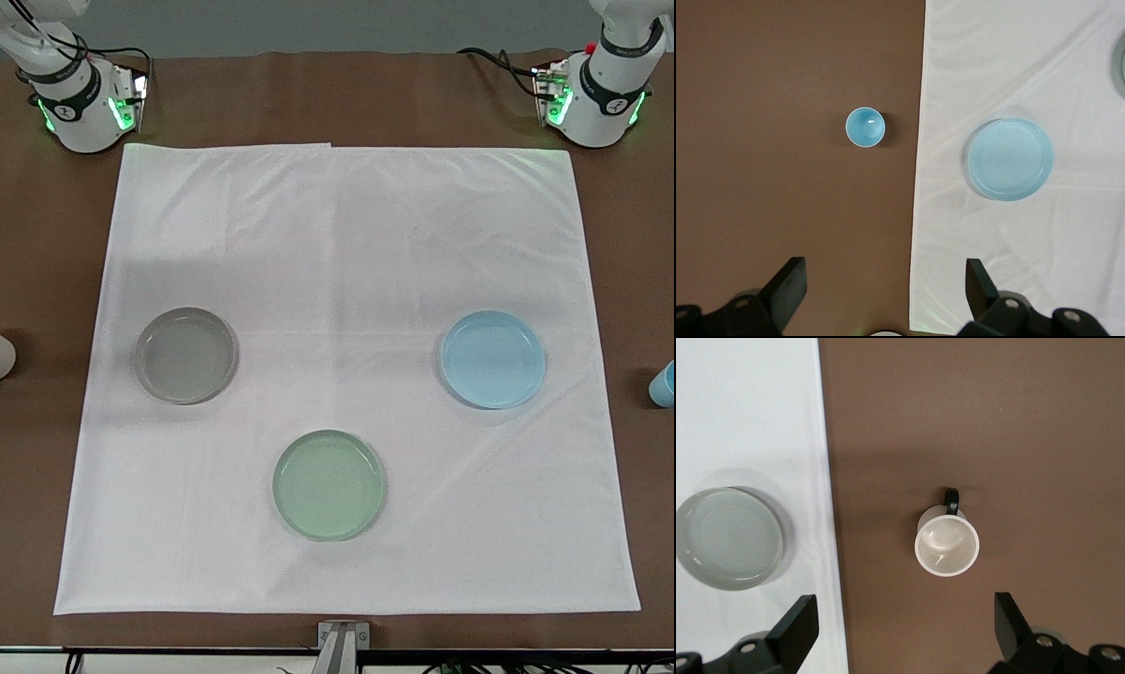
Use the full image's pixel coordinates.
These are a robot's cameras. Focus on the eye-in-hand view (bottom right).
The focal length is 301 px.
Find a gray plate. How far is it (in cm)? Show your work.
Pixel: (728, 537)
Endpoints: (731, 487), (731, 590)
Size in pixels = 590 − 487 = 103 px
Actual size ≈ 18.4 cm
Distance from the camera = focal length × actual size ÷ size in pixels = 301 × 18.4 ÷ 103 = 53.8 cm
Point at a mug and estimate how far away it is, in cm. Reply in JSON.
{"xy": [947, 546], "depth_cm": 52.4}
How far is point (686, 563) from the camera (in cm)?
51.8
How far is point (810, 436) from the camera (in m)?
0.486
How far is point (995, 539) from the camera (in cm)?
52.6
